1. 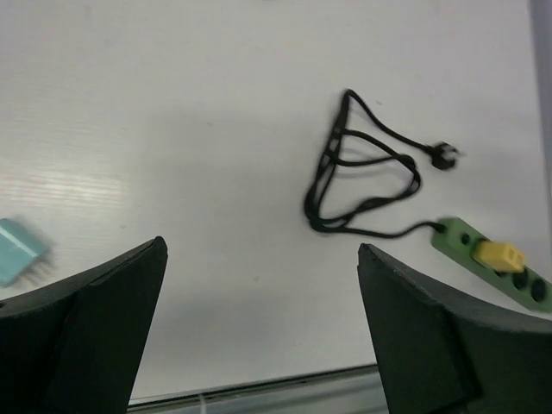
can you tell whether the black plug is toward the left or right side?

right

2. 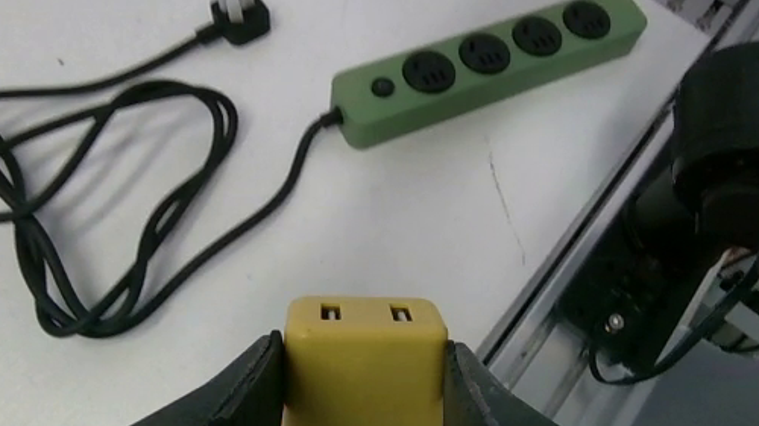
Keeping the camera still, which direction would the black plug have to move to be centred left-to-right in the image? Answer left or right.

right

